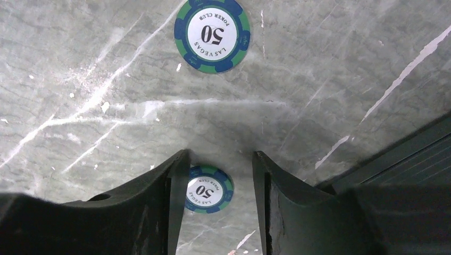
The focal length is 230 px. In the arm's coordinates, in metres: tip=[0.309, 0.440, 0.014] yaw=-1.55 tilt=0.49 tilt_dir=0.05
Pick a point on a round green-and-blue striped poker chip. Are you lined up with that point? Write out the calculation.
Round green-and-blue striped poker chip: pixel (208, 189)
Where the gripper would land: (221, 152)
Gap right in the picture ≈ -0.009 m
Gap up in the picture ≈ -0.030 m
Picture right, in the arm's axes = (cos(yaw), sin(yaw)) = (cos(-1.55), sin(-1.55)) = (0.021, -1.000)
Picture up, in the arm's axes = (-sin(yaw), cos(yaw)) = (1.000, 0.021)
Move = gap right × picture right + gap up × picture up = -0.009 × (0.021, -1.000) + (-0.030) × (1.000, 0.021) = (-0.030, 0.008) m
Goal = tip + move = (0.309, 0.440) + (-0.030, 0.008) = (0.279, 0.448) m
Length of the move = √((-0.030)² + 0.008²) = 0.031 m
Lined up (within 0.02 m)? 0.031 ≥ 0.02, so no
